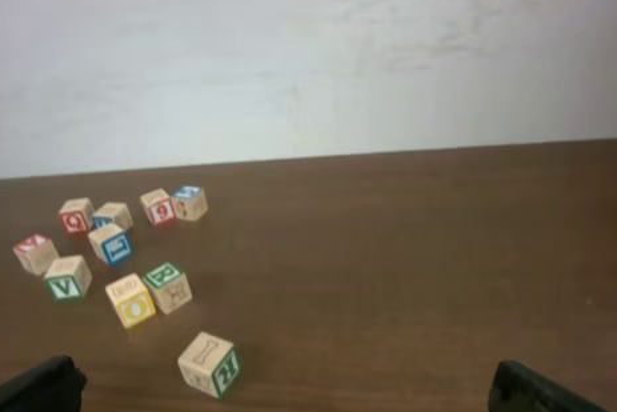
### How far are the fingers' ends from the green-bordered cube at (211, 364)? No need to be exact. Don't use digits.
Nine inches.

